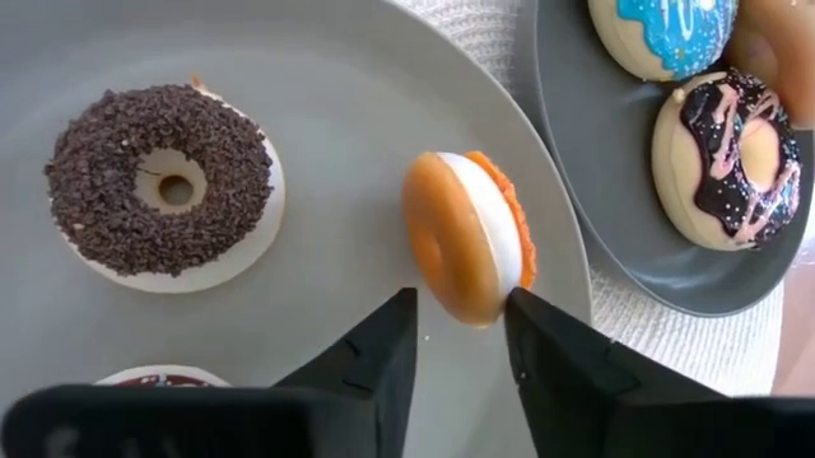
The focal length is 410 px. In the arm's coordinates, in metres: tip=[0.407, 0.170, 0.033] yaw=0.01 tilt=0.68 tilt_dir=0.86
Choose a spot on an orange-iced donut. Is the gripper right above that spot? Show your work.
Orange-iced donut: pixel (465, 235)
Spot straight below the gripper: (449, 304)
Gap right in the picture ≈ -0.003 m
Gap up in the picture ≈ 0.016 m
Picture right, in the arm's axes = (cos(yaw), sin(yaw)) = (cos(0.01), sin(0.01)) = (1.000, 0.010)
Picture up, in the arm's axes = (-sin(yaw), cos(yaw)) = (-0.010, 1.000)
Move = gap right * picture right + gap up * picture up = -0.003 * (1.000, 0.010) + 0.016 * (-0.010, 1.000) = (-0.003, 0.016) m
Target = tip + move = (0.407, 0.170) + (-0.003, 0.016) = (0.404, 0.186) m
Length of the move = sqrt((-0.003)^2 + 0.016^2) = 0.016 m
Lined up (within 0.02 m)? 0.016 < 0.02, so yes
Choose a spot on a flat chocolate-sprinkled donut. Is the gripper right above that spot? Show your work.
Flat chocolate-sprinkled donut: pixel (162, 188)
Spot straight below the gripper: (449, 304)
Gap right in the picture ≈ -0.069 m
Gap up in the picture ≈ 0.026 m
Picture right, in the arm's axes = (cos(yaw), sin(yaw)) = (cos(0.01), sin(0.01)) = (1.000, 0.010)
Picture up, in the arm's axes = (-sin(yaw), cos(yaw)) = (-0.010, 1.000)
Move = gap right * picture right + gap up * picture up = -0.069 * (1.000, 0.010) + 0.026 * (-0.010, 1.000) = (-0.069, 0.025) m
Target = tip + move = (0.407, 0.170) + (-0.069, 0.025) = (0.338, 0.195) m
Length of the move = sqrt((-0.069)^2 + 0.025^2) = 0.073 m
Lined up (within 0.02 m)? 0.073 >= 0.02, so no
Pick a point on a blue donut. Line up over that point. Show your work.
Blue donut: pixel (669, 31)
Spot straight below the gripper: (449, 304)
Gap right in the picture ≈ 0.100 m
Gap up in the picture ≈ 0.106 m
Picture right, in the arm's axes = (cos(yaw), sin(yaw)) = (cos(0.01), sin(0.01)) = (1.000, 0.010)
Picture up, in the arm's axes = (-sin(yaw), cos(yaw)) = (-0.010, 1.000)
Move = gap right * picture right + gap up * picture up = 0.100 * (1.000, 0.010) + 0.106 * (-0.010, 1.000) = (0.099, 0.107) m
Target = tip + move = (0.407, 0.170) + (0.099, 0.107) = (0.506, 0.277) m
Length of the move = sqrt(0.099^2 + 0.107^2) = 0.146 m
Lined up to begin with (within 0.02 m)? 0.146 >= 0.02, so no
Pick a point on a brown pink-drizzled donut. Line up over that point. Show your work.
Brown pink-drizzled donut: pixel (726, 160)
Spot straight below the gripper: (449, 304)
Gap right in the picture ≈ 0.134 m
Gap up in the picture ≈ 0.058 m
Picture right, in the arm's axes = (cos(yaw), sin(yaw)) = (cos(0.01), sin(0.01)) = (1.000, 0.010)
Picture up, in the arm's axes = (-sin(yaw), cos(yaw)) = (-0.010, 1.000)
Move = gap right * picture right + gap up * picture up = 0.134 * (1.000, 0.010) + 0.058 * (-0.010, 1.000) = (0.133, 0.059) m
Target = tip + move = (0.407, 0.170) + (0.133, 0.059) = (0.540, 0.229) m
Length of the move = sqrt(0.133^2 + 0.059^2) = 0.145 m
Lined up to begin with (within 0.02 m)? 0.145 >= 0.02, so no
